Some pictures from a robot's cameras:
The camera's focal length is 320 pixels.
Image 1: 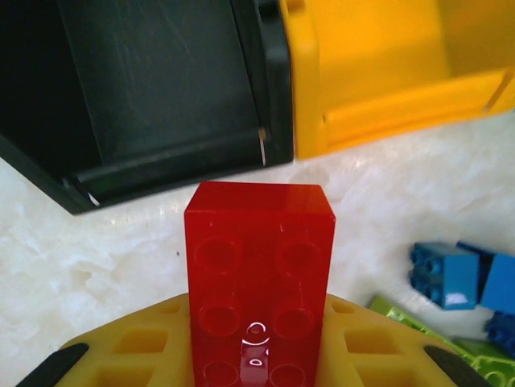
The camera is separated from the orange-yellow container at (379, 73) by 19.0 cm.
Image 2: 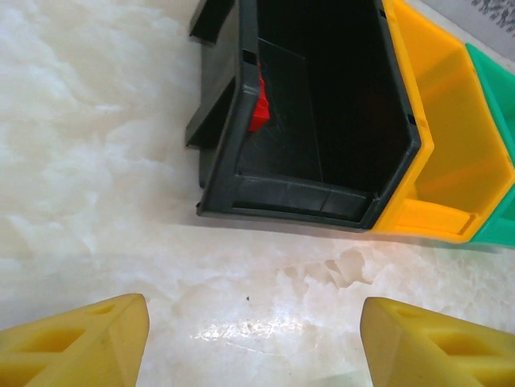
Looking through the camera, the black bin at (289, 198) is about 17.5 cm away.
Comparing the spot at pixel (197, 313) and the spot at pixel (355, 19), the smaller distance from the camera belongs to the spot at pixel (197, 313).
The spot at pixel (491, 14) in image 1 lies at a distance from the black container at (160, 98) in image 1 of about 18.0 cm.
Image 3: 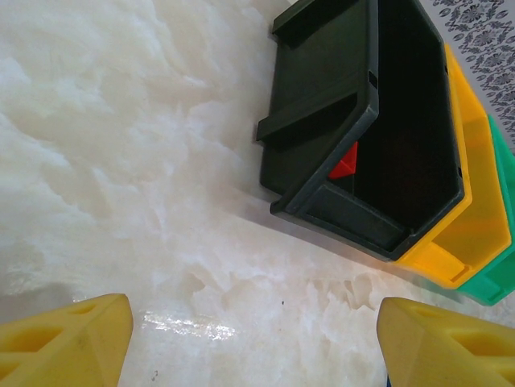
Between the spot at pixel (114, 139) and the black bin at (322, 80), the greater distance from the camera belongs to the black bin at (322, 80).
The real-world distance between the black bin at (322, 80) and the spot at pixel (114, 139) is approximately 11.2 cm.
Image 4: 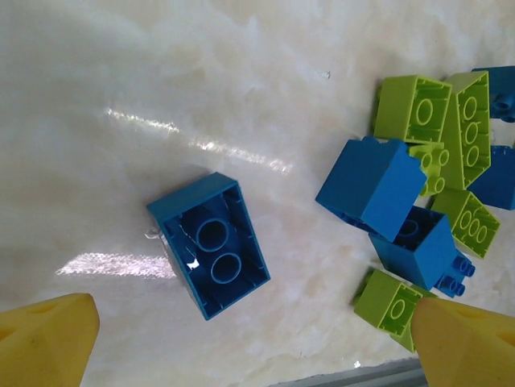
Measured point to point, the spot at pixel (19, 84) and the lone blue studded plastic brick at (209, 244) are 8.1 cm apart.
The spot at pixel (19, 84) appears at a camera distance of 9.5 cm.
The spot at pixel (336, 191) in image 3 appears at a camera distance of 16.6 cm.
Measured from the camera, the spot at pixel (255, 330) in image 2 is 18.1 cm away.
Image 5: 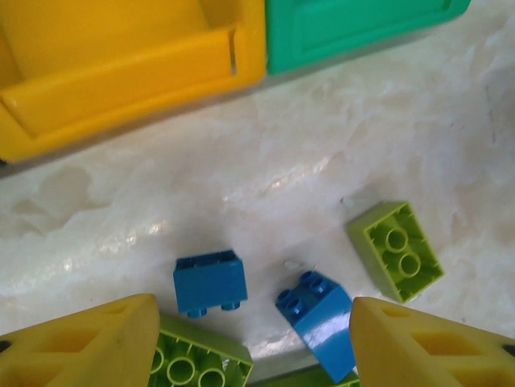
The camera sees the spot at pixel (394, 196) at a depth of 19.7 cm.
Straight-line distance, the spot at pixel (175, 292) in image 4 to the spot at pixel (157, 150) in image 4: 6.3 cm.
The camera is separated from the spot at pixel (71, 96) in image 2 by 17.3 cm.
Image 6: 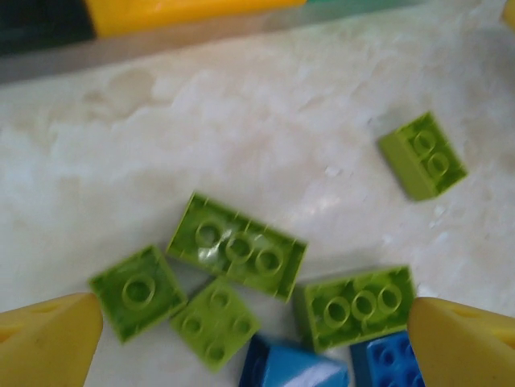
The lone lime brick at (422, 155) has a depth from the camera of 19.7 cm.
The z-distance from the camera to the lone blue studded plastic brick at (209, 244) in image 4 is 12.3 cm.
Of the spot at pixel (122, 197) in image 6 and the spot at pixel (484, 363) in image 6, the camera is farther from the spot at pixel (122, 197) in image 6.
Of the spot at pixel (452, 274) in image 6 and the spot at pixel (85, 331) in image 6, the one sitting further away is the spot at pixel (452, 274) in image 6.
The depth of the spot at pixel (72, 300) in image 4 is 8.4 cm.
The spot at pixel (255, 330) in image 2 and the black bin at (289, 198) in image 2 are 7.8 cm apart.
